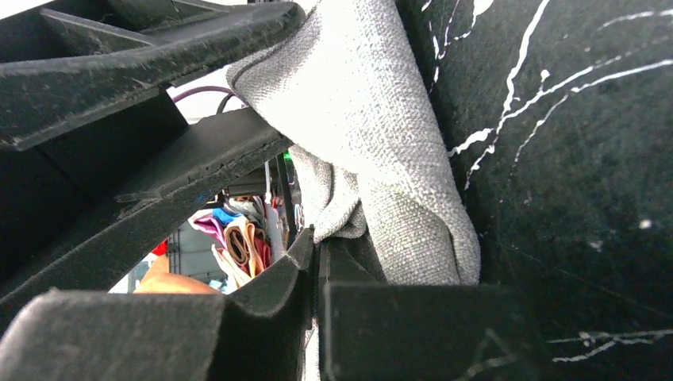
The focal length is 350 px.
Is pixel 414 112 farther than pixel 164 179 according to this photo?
No

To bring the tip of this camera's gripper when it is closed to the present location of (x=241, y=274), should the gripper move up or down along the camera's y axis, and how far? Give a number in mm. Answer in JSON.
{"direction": "down", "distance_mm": 149}

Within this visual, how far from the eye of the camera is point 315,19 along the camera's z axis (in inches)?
3.77

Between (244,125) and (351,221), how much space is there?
48 millimetres

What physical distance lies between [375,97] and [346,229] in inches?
1.86

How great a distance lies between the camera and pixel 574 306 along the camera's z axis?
0.060 metres

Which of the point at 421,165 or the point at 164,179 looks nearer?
the point at 421,165

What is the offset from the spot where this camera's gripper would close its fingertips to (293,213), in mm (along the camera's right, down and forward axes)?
(-40, 4, 227)

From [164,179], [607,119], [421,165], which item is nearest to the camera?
[607,119]

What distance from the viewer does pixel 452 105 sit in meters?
0.087

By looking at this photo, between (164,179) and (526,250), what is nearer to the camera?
(526,250)

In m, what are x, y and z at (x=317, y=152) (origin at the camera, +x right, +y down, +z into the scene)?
(-0.005, -0.011, 0.093)

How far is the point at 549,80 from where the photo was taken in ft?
0.198

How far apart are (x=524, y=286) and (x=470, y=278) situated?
0.013 m

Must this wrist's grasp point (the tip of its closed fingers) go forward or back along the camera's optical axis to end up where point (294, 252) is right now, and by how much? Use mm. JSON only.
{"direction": "back", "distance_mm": 38}

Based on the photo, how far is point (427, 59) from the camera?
0.315 feet

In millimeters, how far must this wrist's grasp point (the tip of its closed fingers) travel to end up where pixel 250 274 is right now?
593

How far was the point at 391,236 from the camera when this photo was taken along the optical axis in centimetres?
8.5

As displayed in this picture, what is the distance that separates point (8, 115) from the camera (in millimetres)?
78

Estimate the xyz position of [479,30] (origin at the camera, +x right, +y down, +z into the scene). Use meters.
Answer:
(0.031, -0.036, 0.075)

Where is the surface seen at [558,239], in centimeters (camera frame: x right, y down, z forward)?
(4.0, 0.8, 6.2)

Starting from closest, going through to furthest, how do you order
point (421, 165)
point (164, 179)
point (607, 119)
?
point (607, 119), point (421, 165), point (164, 179)

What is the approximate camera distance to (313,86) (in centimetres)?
9.3

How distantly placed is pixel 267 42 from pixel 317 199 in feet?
0.187

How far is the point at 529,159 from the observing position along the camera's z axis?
6.6 cm

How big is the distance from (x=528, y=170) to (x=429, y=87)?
0.040m

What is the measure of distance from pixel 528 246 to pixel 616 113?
2.9 cm
